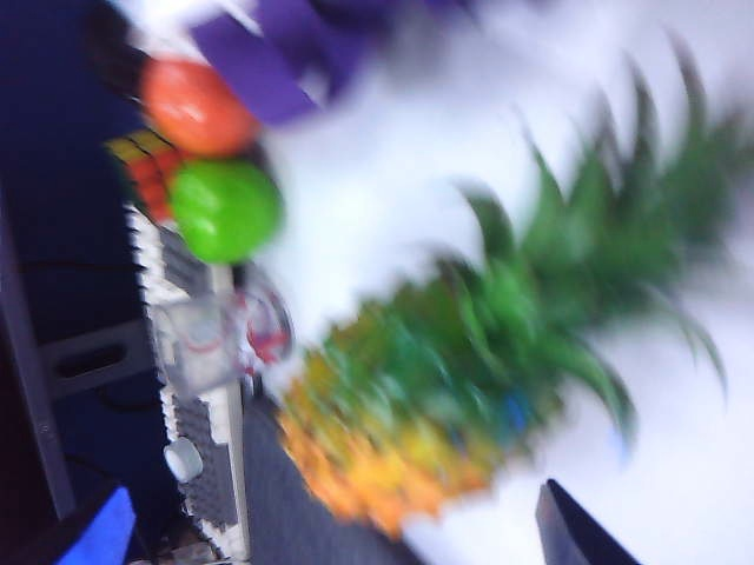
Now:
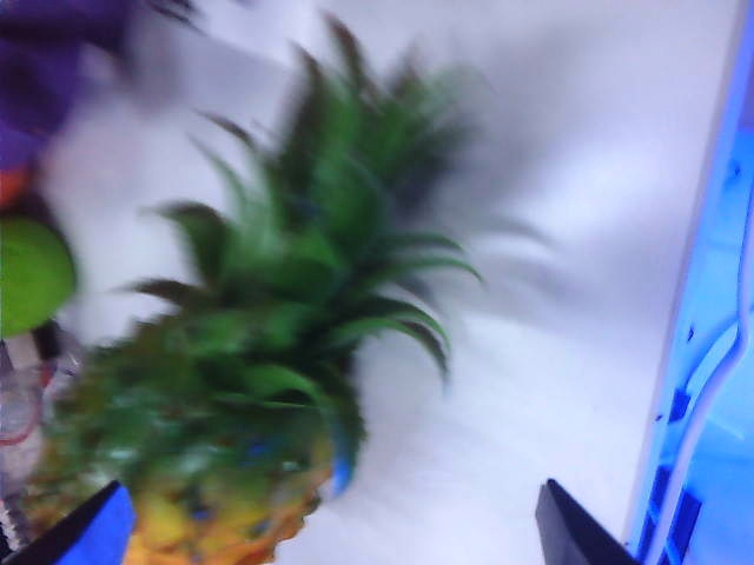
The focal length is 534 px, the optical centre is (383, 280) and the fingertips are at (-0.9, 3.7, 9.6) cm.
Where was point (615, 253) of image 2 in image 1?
out of view
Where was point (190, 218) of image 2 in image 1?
[478, 202]
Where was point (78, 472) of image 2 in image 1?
[355, 390]
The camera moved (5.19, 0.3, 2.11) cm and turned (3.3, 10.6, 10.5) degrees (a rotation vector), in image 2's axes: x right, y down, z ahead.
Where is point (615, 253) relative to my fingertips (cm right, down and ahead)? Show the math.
In image 1: out of view, so can't triangulate
Depth by eye ≈ 13.8 cm
Right of the camera = (x − centre x) × depth / focal length = (615 − 383) × 13.8 / 534 = 6.0 cm
Down from the camera = (y − centre y) × depth / focal length = (253 − 280) × 13.8 / 534 = -0.7 cm
From the fingertips = (right, down, depth) − fingertips = (6.0, -0.7, 13.8) − (-0.9, 3.7, 9.6) = (6.9, -4.4, 4.2) cm
If I closed now, would that point be between the fingertips? no
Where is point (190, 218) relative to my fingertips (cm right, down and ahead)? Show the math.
In image 1: (478, 202)
Lens distortion: small
With the camera's turn undone = (478, 202) rotated by (-3.3, -10.6, -10.5) degrees = (366, 227)
Parallax in x = 366 − 190 = 176 px
Pixels from centre = 366 − 383 = -17 px
Depth = (focal length × move right − pixels from centre × move ahead) / parallax = (534 × 5.19 − (-17) × 2.11) / 176 = (2771.46 − (-35.87)) / 176 = 2807.33 / 176 = 16.0 cm
Right of the camera = (x − centre x) × depth / focal length = (190 − 383) × 16.0 / 534 = -5.8 cm
Down from the camera = (y − centre y) × depth / focal length = (218 − 280) × 16.0 / 534 = -1.9 cm
From the fingertips = (right, down, depth) − fingertips = (-5.8, -1.9, 16.0) − (-0.9, 3.7, 9.6) = (-4.9, -5.6, 6.4) cm
If I closed now, would that point be between the fingertips? no
